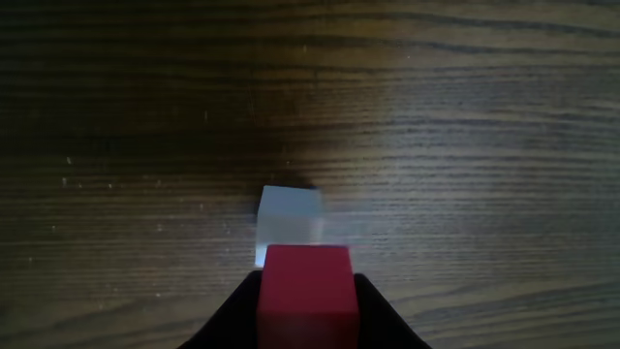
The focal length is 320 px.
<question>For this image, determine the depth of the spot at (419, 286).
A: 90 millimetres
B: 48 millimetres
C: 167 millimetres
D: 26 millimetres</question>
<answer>C</answer>
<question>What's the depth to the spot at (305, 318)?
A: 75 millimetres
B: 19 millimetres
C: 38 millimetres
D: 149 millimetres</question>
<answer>A</answer>
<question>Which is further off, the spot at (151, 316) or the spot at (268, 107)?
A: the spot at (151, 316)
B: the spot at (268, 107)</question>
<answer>A</answer>
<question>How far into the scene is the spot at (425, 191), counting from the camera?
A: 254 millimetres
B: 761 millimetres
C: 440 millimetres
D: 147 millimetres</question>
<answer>D</answer>
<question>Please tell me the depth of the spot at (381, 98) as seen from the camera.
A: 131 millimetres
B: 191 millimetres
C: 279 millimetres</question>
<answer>A</answer>
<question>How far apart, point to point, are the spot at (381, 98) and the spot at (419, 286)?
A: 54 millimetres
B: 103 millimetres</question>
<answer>B</answer>
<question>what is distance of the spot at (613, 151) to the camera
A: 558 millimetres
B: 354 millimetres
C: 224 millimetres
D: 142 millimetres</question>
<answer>D</answer>
